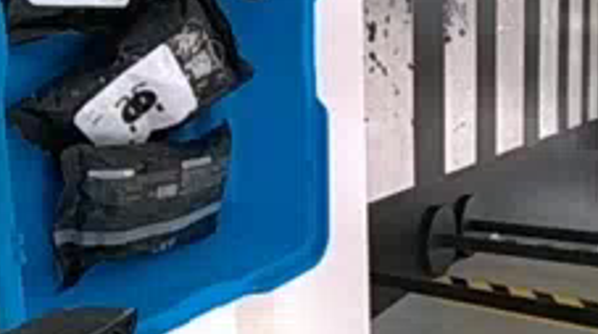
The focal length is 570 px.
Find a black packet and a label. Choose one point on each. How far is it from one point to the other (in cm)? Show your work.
Black packet: pixel (143, 190), depth ~ 32.4 cm
Label: pixel (148, 101), depth ~ 33.7 cm
Offset across the image ~ 5.2 cm
Depth offset = 33.7 - 32.4 = 1.3 cm
Total distance = sqrt(offset across the image**2 + depth offset**2) = sqrt(5.2**2 + 1.3**2) = 5.4 cm
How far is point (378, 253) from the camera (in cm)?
218.9
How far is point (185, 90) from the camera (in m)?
0.351
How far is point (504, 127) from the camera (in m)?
3.433
